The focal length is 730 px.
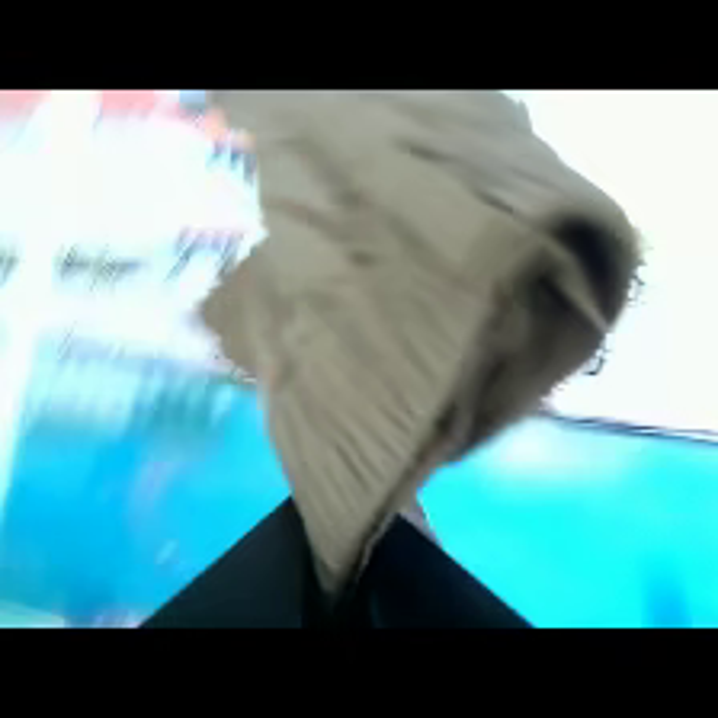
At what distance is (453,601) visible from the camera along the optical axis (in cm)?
13.6

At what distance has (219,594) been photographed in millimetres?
135

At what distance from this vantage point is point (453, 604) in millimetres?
135
